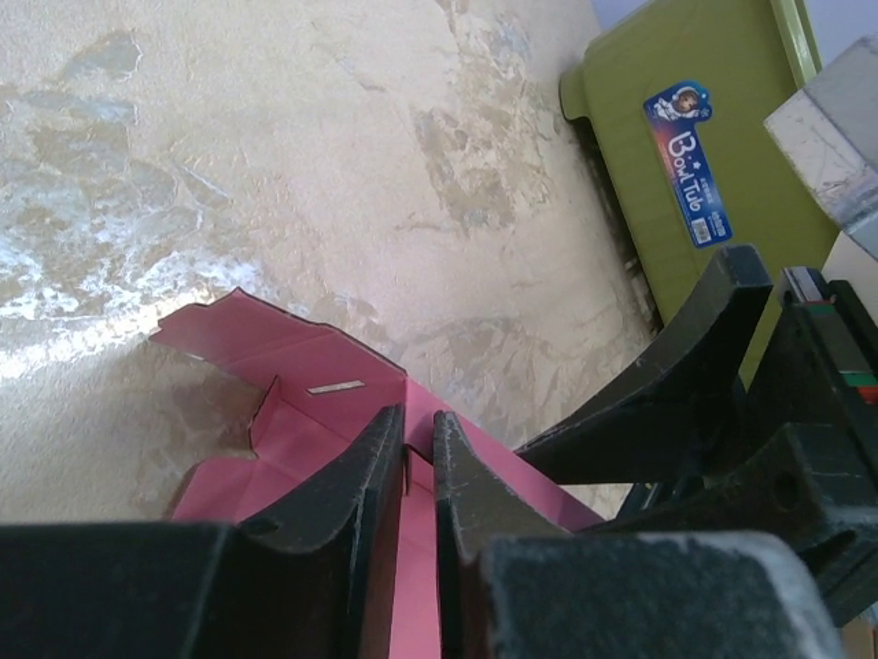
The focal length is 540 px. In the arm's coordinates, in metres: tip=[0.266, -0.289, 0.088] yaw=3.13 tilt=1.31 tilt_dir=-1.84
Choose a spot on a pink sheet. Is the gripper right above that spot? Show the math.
Pink sheet: pixel (288, 356)
Spot straight below the gripper: (281, 453)
Error right in the image ≈ -0.023 m
Error up in the image ≈ 0.023 m
Image right, in the arm's axes = (cos(yaw), sin(yaw)) = (cos(3.13), sin(3.13)) = (-1.000, 0.012)
Image up, in the arm's axes = (-sin(yaw), cos(yaw)) = (-0.012, -1.000)
Move = error right × image right + error up × image up = -0.023 × (-1.000, 0.012) + 0.023 × (-0.012, -1.000) = (0.023, -0.023) m
Target = tip + move = (0.266, -0.289) + (0.023, -0.023) = (0.289, -0.312) m
Distance to move = √(0.023² + (-0.023)²) = 0.033 m
Lined up (within 0.02 m)? 0.033 ≥ 0.02, so no
